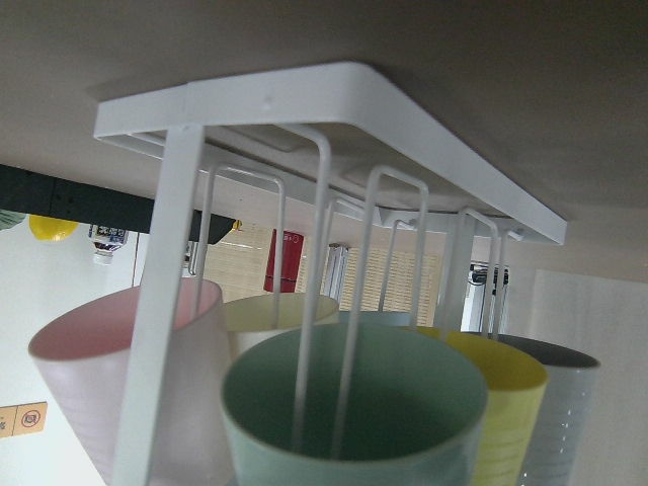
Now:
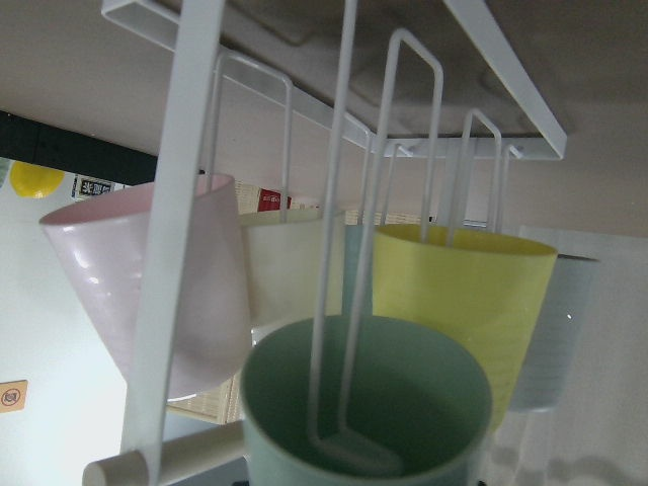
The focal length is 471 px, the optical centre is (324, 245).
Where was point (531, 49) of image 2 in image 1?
[517, 170]
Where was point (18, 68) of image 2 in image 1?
[28, 147]
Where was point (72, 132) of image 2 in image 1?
[86, 185]
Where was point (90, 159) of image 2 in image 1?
[103, 210]
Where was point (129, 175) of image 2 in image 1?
[141, 223]
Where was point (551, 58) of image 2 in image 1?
[538, 176]
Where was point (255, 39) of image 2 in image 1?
[247, 146]
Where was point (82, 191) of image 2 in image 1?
[99, 232]
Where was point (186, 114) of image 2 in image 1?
[164, 266]
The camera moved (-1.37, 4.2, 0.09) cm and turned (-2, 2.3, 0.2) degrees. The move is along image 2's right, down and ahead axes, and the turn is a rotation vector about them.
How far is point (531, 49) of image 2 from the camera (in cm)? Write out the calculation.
In image 1: (517, 170)
Lens distortion: small
With the camera's turn undone = (517, 170) rotated by (2, -2.3, -0.2) degrees = (496, 154)
Disparity in y = 154 - 49 = 105 px
Pixels from centre = 154 - 245 = -91 px
Depth = (focal length · move down - pixels from centre · move ahead) / disparity = (471 · 4.2 - (-91) · 0.09) / 105 = (1978.2 - (-8.19)) / 105 = 1986.39 / 105 = 18.9 cm
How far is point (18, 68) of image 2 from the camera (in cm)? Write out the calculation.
In image 1: (28, 147)
Lens distortion: small
With the camera's turn undone = (28, 147) rotated by (2, -2.3, -0.2) degrees = (-2, 128)
Disparity in y = 128 - 68 = 60 px
Pixels from centre = 128 - 245 = -117 px
Depth = (focal length · move down - pixels from centre · move ahead) / disparity = (471 · 4.2 - (-117) · 0.09) / 60 = (1978.2 - (-10.53)) / 60 = 1988.73 / 60 = 33.1 cm
